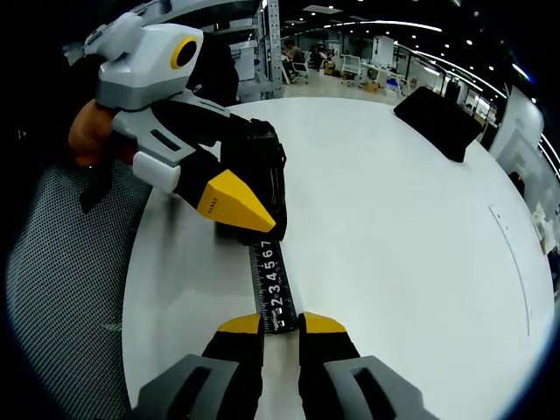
real distance the case seen at <262, 171> to point <288, 186> (cm): 8.2
extra camera distance point <316, 170> compared to point <306, 219> (cm): 4.4
distance from camera to point <307, 90> (cm): 262.8
the case seen at <262, 171> distance from lens (cm): 13.1
point <331, 71> camera range (cm): 317.5
range to point <163, 326> (cm): 12.0
